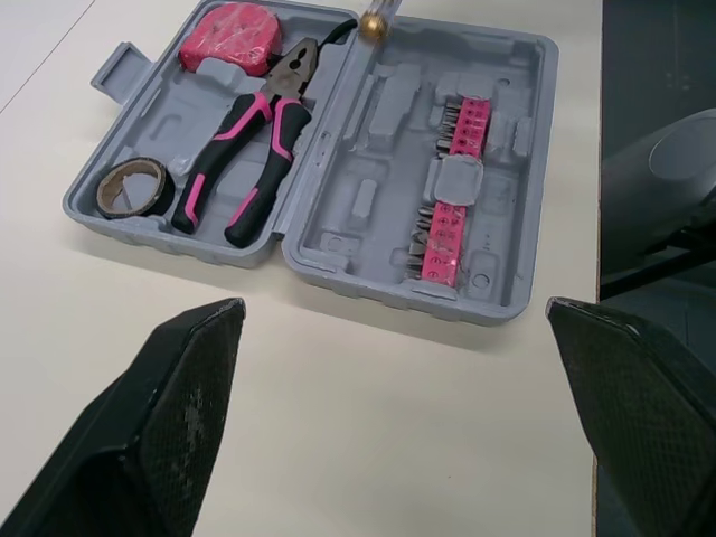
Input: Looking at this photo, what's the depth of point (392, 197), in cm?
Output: The camera is 23.9 cm from point (392, 197).
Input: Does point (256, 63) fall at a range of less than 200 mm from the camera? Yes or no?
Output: no
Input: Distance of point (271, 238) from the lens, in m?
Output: I'd estimate 0.225 m.
